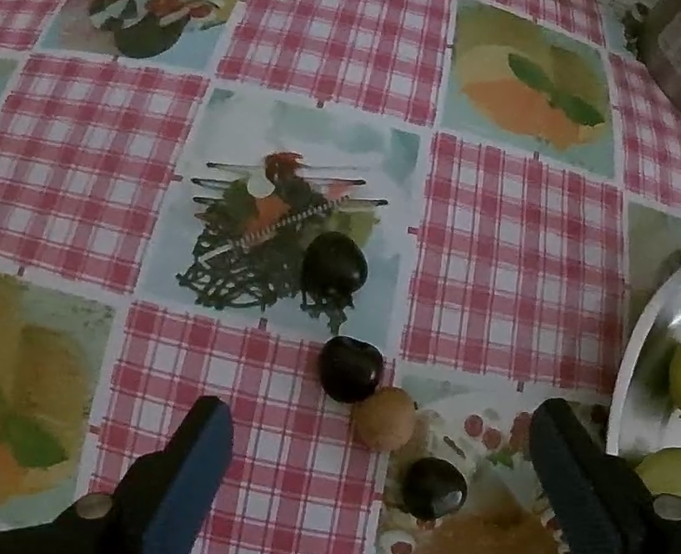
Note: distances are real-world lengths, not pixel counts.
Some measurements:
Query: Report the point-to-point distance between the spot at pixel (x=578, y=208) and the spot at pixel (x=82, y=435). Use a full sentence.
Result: Measured point to point, the spot at pixel (x=578, y=208) and the spot at pixel (x=82, y=435) are 277mm apart.
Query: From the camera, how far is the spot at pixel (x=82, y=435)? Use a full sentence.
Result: The range from the camera to the spot at pixel (x=82, y=435) is 198mm.
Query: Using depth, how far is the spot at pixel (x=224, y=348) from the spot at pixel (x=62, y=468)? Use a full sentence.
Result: Measured in 3D, the distance from the spot at pixel (x=224, y=348) to the spot at pixel (x=62, y=468) is 94mm.
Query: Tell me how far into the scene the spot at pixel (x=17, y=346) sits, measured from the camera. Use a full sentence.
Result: In this image, the depth of the spot at pixel (x=17, y=346) is roughly 204mm.
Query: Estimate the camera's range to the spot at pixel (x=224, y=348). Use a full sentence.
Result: The spot at pixel (x=224, y=348) has a depth from the camera of 218mm.
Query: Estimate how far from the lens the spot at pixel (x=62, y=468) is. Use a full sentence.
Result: In this image, the depth of the spot at pixel (x=62, y=468) is roughly 192mm.
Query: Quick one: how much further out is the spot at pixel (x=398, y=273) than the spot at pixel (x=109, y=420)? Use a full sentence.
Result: The range offset of the spot at pixel (x=398, y=273) beyond the spot at pixel (x=109, y=420) is 36mm.
